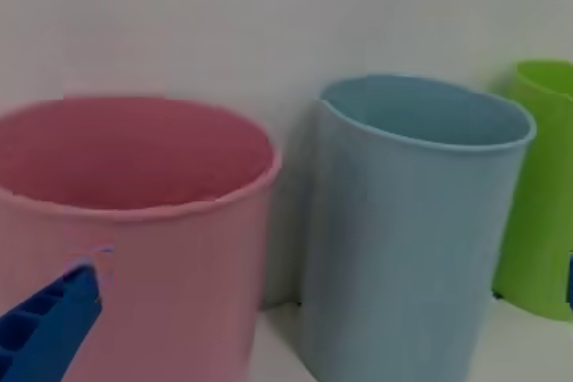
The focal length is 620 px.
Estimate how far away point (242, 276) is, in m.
0.336
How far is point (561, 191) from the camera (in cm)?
57.7
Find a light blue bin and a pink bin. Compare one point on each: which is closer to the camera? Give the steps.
Light blue bin: at (407, 243), depth: about 42.9 cm
Pink bin: at (119, 338), depth: about 29.8 cm
Comparison: 29.8 < 42.9
Answer: pink bin
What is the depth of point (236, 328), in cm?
34.8
